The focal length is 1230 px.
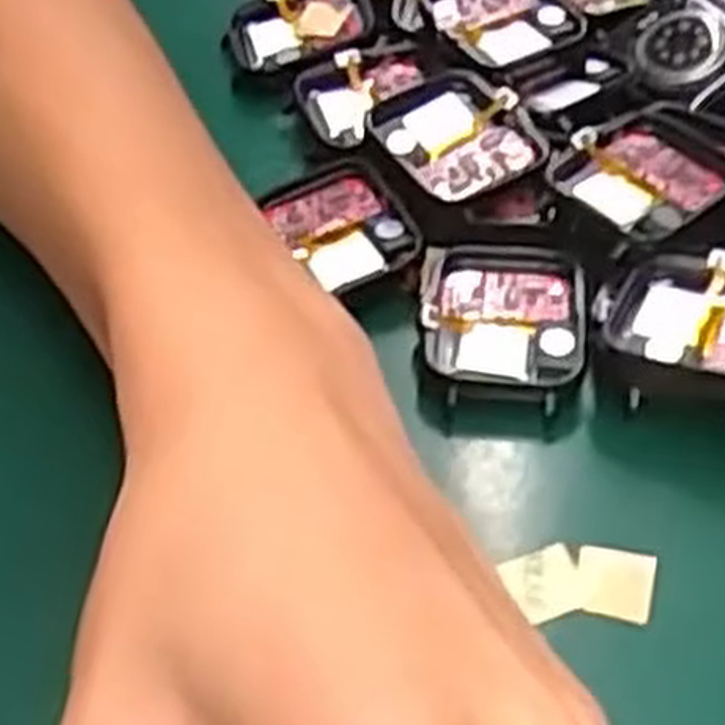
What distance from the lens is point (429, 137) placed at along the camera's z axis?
32.4cm

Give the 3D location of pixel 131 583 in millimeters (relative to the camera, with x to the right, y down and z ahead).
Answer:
(-38, 37, 202)

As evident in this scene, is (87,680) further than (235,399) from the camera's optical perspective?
No

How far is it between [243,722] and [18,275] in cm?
17.1

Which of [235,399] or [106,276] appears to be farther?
[106,276]

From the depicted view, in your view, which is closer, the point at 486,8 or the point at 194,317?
the point at 194,317

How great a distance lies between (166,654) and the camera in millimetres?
193

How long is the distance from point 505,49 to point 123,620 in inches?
8.59

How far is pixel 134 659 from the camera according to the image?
195 millimetres

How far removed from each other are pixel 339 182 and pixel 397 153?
0.017 m

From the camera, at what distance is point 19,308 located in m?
0.309

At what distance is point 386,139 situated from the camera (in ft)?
1.058

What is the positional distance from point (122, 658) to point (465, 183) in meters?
0.166

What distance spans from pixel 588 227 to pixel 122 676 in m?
0.168

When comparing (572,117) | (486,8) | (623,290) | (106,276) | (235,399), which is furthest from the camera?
(486,8)

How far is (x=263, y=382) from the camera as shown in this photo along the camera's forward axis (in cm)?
23.0

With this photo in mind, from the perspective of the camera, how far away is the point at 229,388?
0.227 meters

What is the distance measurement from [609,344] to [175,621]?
127 mm

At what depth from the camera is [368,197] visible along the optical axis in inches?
12.70

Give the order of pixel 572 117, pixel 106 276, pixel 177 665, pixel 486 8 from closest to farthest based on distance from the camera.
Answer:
pixel 177 665
pixel 106 276
pixel 572 117
pixel 486 8

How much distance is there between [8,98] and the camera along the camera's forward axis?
0.973ft

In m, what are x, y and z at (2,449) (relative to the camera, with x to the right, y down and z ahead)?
(-0.087, 0.021, 0.291)

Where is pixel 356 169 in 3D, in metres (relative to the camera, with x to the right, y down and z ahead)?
(-0.002, -0.051, 0.326)
